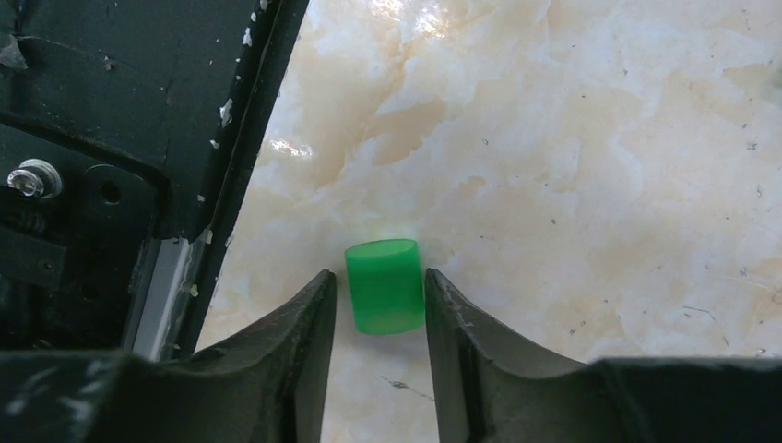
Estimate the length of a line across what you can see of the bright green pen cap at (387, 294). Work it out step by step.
Real size ≈ 3.5 cm
Edges: (379, 241), (393, 333)
Size in the image = √((393 − 379)² + (333 − 241)²) = 93 px
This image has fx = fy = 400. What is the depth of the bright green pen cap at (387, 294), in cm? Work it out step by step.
Depth = focal length × real size ÷ size in the image = 400 × 3.5 ÷ 93 = 15.1 cm
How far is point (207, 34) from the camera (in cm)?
12.0
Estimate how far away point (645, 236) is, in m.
0.149
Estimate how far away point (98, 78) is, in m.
0.123
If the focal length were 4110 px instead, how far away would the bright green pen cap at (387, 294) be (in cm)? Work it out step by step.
Depth = focal length × real size ÷ size in the image = 4110 × 3.5 ÷ 93 = 154.7 cm
